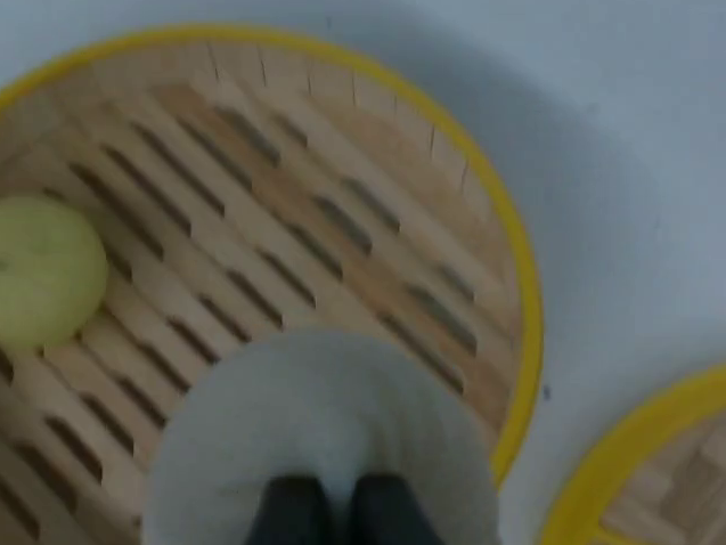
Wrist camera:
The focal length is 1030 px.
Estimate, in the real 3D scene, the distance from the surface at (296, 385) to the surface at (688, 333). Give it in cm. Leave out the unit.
30.6
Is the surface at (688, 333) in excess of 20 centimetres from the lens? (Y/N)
Y.
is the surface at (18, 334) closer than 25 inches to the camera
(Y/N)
Y.
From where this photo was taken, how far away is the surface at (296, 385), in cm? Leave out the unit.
12.4
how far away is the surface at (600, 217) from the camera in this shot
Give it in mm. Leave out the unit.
417
